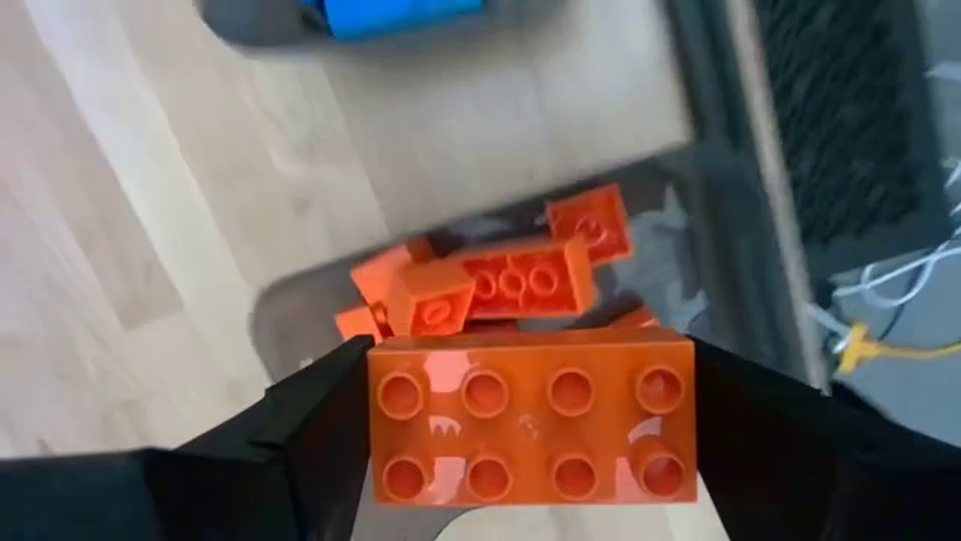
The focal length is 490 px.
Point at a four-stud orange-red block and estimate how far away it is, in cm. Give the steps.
Position in the image: (542, 418)
Edges: (369, 422), (694, 414)
Size in pixels = √((694 − 369)² + (422 − 414)²) = 325 px
Physical size ≈ 6.0 cm
Distance from the camera = focal length × physical size / size in pixels = 490 × 6.0 / 325 = 9.0 cm
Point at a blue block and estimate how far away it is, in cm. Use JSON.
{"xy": [355, 24], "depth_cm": 19.9}
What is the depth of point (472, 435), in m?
0.091
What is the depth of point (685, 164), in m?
0.230
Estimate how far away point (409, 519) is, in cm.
32.0
